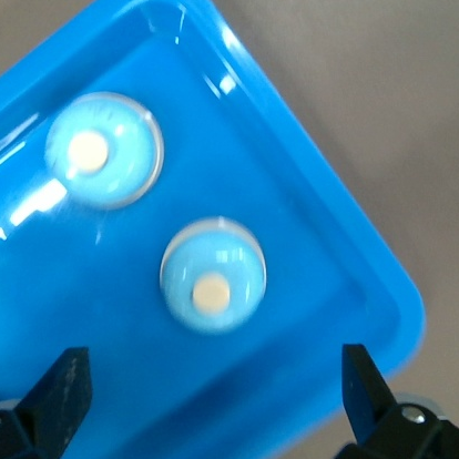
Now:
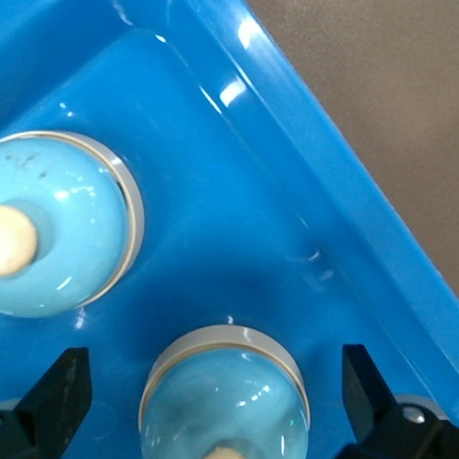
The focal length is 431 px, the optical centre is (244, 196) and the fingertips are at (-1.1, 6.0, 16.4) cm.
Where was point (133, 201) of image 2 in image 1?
[158, 138]
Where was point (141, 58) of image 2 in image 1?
[163, 52]
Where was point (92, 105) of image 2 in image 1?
[133, 80]
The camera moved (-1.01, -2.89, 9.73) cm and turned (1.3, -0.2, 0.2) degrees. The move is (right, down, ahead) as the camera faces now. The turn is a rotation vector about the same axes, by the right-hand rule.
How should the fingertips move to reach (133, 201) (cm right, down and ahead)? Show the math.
Same point in image 1: (158, 138)
Lens distortion: small
Without the rotation = (158, 138) rotated by (-1.3, 0.2, -0.2) degrees = (160, 148)
Parallax in y = 148 - 201 = -53 px
Pixels from centre = 148 - 196 = -48 px
Depth = (focal length × move down - pixels from centre × move ahead) / parallax = (431 × (-2.89) - (-48) × 9.73) / (-53) = (-1245.59 - (-467.04)) / (-53) = -778.55 / (-53) = 14.7 cm
Right of the camera = (x - centre x) × depth / focal length = (133 - 244) × 14.7 / 431 = -3.8 cm
Down from the camera = (y - centre y) × depth / focal length = (201 - 196) × 14.7 / 431 = 0.2 cm
Offset = (right, down, depth) - fingertips = (-3.8, 0.2, 14.7) - (-1.1, 6.0, 16.4) = (-2.7, -5.8, -1.7) cm
If I closed now, would that point be between the fingertips? no
